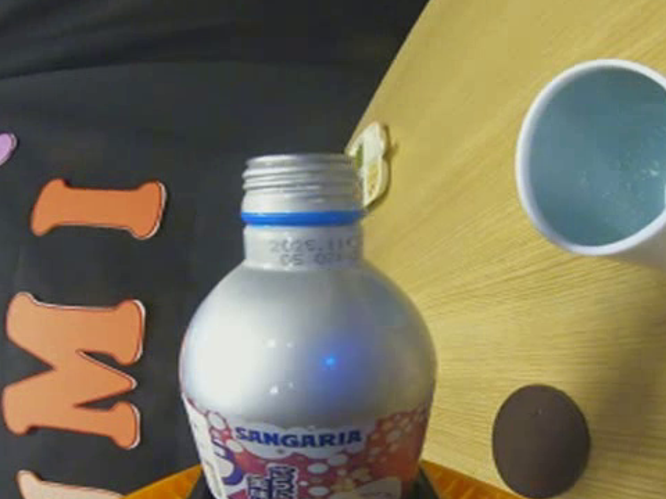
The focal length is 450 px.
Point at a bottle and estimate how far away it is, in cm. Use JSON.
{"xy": [307, 345], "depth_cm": 9.1}
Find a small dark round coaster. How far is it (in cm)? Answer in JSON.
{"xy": [541, 426], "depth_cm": 20.8}
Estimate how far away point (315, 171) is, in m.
0.092
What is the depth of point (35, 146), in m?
0.684
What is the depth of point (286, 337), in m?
0.091
